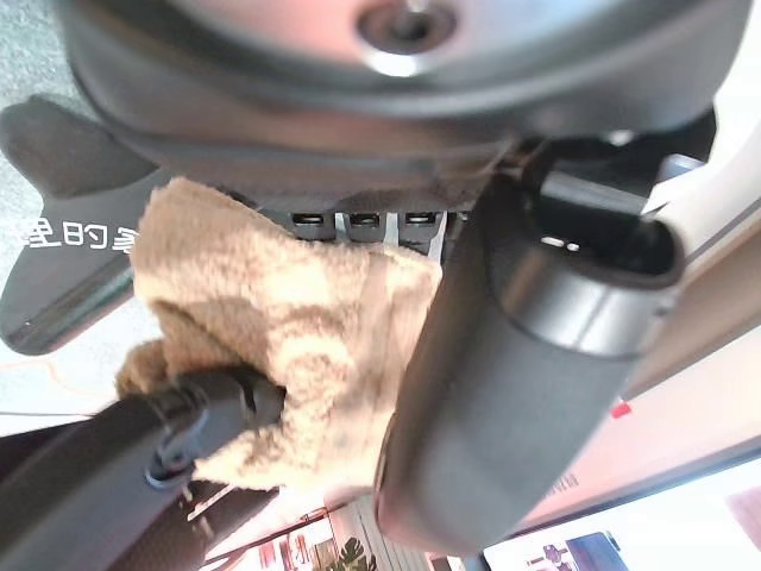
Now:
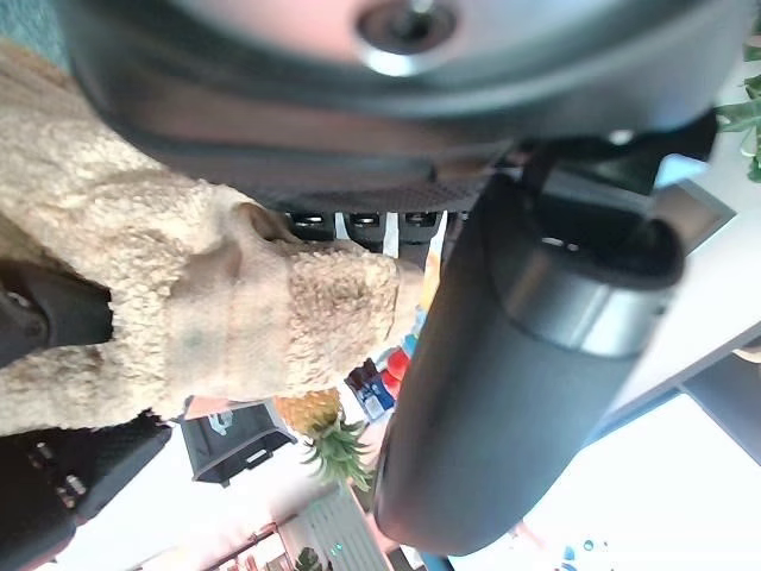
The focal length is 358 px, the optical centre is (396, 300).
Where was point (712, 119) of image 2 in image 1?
on the gripper
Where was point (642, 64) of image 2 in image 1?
on the gripper
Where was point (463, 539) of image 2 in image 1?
on the gripper
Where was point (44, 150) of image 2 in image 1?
hidden
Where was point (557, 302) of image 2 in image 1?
on the gripper
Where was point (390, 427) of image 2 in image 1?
on the gripper
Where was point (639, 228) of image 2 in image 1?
on the gripper
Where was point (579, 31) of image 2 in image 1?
on the gripper
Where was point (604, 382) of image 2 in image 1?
on the gripper
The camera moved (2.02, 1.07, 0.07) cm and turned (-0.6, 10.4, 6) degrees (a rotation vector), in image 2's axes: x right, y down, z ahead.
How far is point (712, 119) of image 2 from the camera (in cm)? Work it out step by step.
Same point in image 1: it moves with the camera, so can't triangulate
Estimated depth ~ 5.1 cm
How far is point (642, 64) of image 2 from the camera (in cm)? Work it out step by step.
Same point in image 1: it moves with the camera, so can't triangulate
Estimated depth ~ 4.4 cm
